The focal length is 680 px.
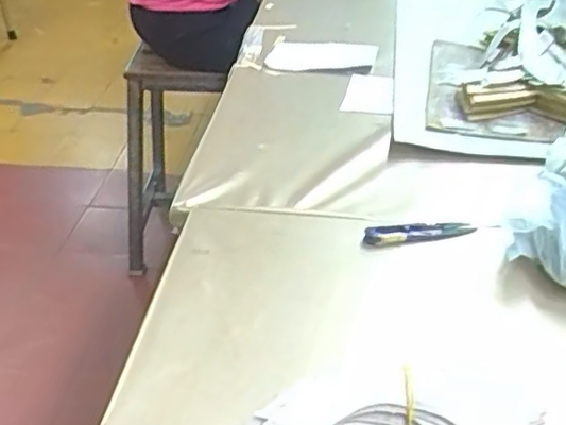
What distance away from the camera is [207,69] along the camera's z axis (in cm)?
139.1

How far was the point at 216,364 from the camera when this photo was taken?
481mm

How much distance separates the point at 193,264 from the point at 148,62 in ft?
3.193

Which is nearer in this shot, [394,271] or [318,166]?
[394,271]

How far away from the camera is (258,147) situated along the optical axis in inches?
29.18

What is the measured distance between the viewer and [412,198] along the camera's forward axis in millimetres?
646

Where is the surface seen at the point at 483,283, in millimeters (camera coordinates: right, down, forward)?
(162, 57, 548)

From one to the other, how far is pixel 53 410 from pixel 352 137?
3.016ft

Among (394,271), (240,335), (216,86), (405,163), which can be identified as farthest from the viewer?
(216,86)

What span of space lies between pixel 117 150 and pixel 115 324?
0.713m

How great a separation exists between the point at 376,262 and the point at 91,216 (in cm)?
141.3

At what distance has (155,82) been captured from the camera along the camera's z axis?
1.436 m

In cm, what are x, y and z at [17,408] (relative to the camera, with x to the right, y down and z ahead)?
(-52.2, 38.5, 136.9)

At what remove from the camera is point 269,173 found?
27.51 inches

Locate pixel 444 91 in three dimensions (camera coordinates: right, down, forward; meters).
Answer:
(0.205, -0.153, 0.862)

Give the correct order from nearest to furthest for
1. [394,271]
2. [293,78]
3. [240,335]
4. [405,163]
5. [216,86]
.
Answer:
[240,335], [394,271], [405,163], [293,78], [216,86]

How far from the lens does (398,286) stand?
0.554 m

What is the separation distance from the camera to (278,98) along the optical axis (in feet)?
2.660

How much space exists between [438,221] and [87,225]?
1.393 meters

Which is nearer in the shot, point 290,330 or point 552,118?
point 290,330

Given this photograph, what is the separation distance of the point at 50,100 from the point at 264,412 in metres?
2.143

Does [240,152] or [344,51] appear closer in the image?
[240,152]

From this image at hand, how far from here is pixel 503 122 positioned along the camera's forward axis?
761mm
